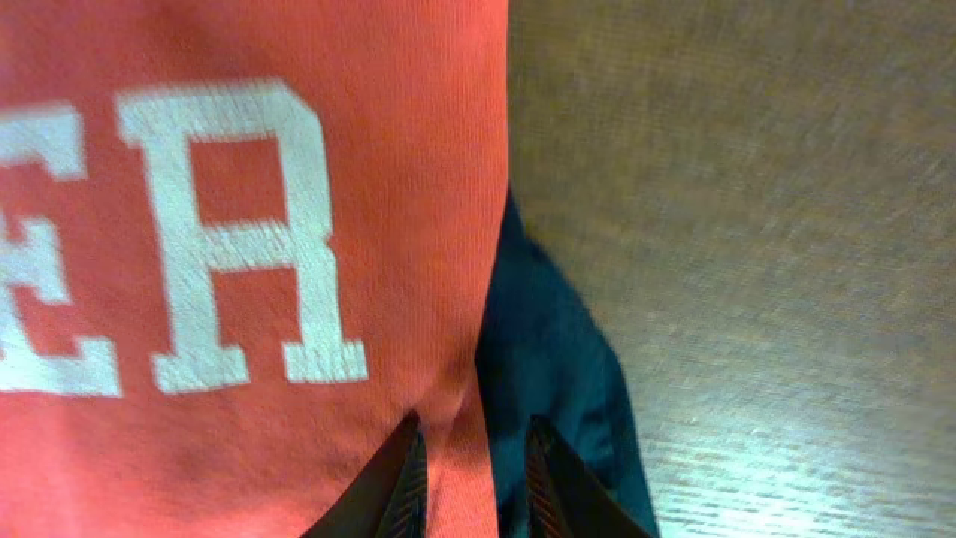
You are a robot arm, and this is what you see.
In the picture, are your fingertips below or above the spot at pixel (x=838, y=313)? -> below
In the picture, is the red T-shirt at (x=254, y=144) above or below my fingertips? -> above
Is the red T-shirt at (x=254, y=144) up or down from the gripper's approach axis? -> up
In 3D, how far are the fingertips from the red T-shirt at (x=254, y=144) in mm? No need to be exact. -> 67 millimeters
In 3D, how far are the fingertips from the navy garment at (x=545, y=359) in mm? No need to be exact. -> 24 millimeters
